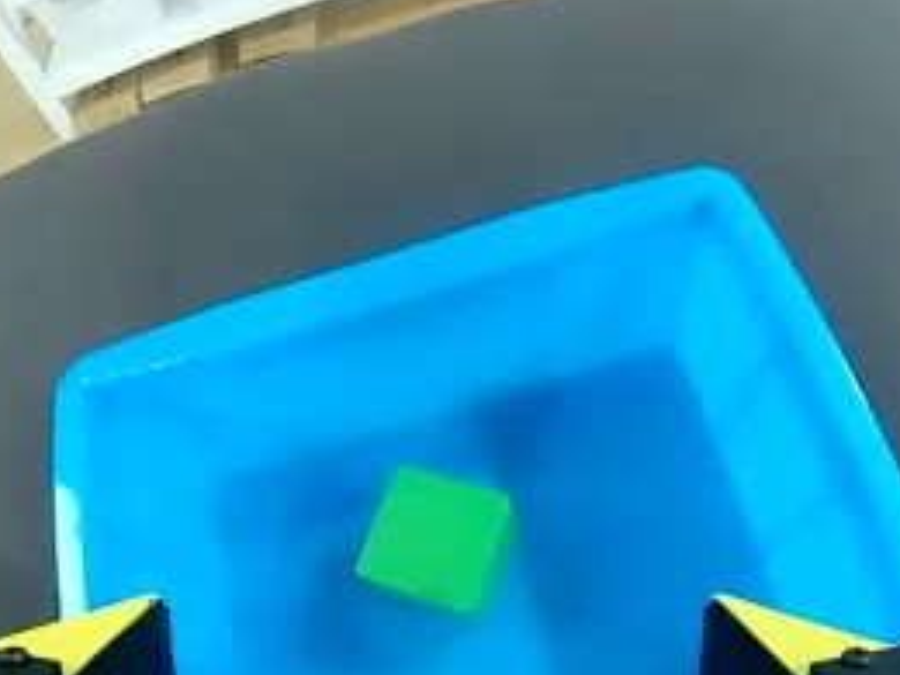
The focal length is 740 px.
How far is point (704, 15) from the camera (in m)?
0.291
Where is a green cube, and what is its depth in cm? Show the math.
Location: (434, 548)
Edges: (376, 519), (501, 561)
Span in pixels = √((501 − 376)² + (561 − 519)²) = 132 px
Actual span ≈ 3.1 cm
Distance = focal length × actual span ÷ span in pixels = 740 × 3.1 ÷ 132 = 17.4 cm
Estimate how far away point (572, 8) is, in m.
0.300
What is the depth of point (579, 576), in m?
0.188
